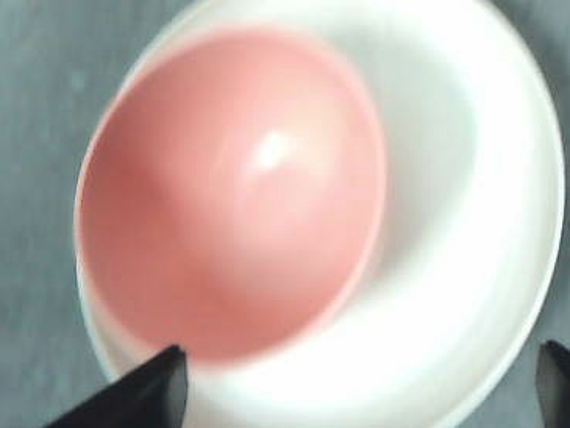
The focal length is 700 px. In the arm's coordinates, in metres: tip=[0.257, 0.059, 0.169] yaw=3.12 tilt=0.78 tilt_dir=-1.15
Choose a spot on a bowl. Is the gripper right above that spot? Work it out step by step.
Bowl: pixel (233, 196)
Going straight down, the gripper lands at: (517, 402)
Offset right in the image ≈ -0.114 m
Offset up in the image ≈ 0.085 m
Image right, in the arm's axes = (cos(yaw), sin(yaw)) = (cos(3.12), sin(3.12)) = (-1.000, 0.022)
Image up, in the arm's axes = (-sin(yaw), cos(yaw)) = (-0.022, -1.000)
Move = offset right × image right + offset up × image up = -0.114 × (-1.000, 0.022) + 0.085 × (-0.022, -1.000) = (0.112, -0.088) m
Target = tip + move = (0.257, 0.059) + (0.112, -0.088) = (0.369, -0.029) m
Distance to move = √(0.112² + (-0.088)²) = 0.142 m
Lined up (within 0.02 m)? 0.142 ≥ 0.02, so no
